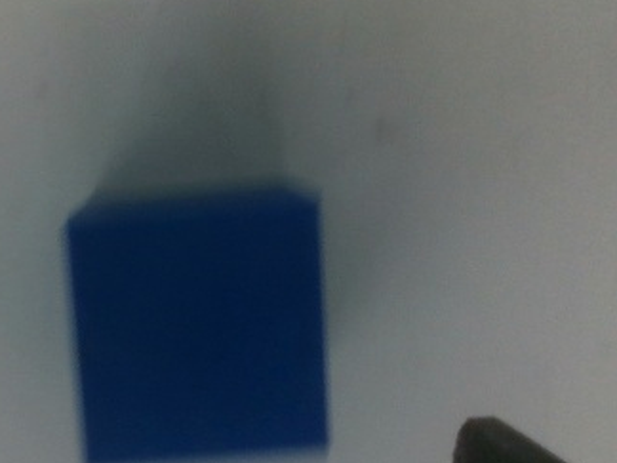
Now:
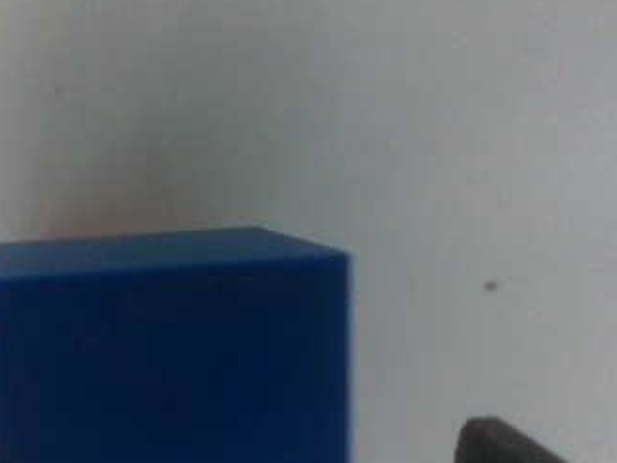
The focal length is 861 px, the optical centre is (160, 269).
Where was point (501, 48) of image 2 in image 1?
out of view
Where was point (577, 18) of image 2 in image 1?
out of view
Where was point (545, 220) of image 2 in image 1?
out of view
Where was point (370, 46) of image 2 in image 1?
out of view
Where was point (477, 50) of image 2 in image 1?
out of view
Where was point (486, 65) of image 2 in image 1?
out of view
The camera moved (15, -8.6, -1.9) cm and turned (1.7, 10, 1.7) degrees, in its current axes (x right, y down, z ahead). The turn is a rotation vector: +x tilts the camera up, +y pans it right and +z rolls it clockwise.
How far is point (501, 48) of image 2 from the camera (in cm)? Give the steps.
Match in image 1: out of view, so can't triangulate
Depth: about 24.4 cm
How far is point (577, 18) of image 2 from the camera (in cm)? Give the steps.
Match in image 1: out of view, so can't triangulate
Depth: about 24.6 cm
